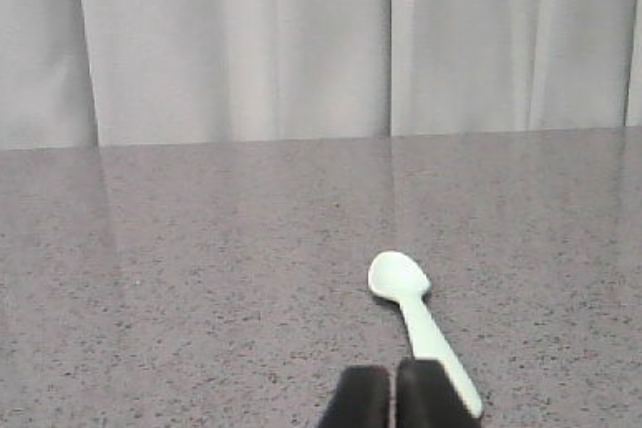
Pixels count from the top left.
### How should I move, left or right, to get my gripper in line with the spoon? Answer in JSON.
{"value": "right"}

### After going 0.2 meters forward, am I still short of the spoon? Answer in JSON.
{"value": true}

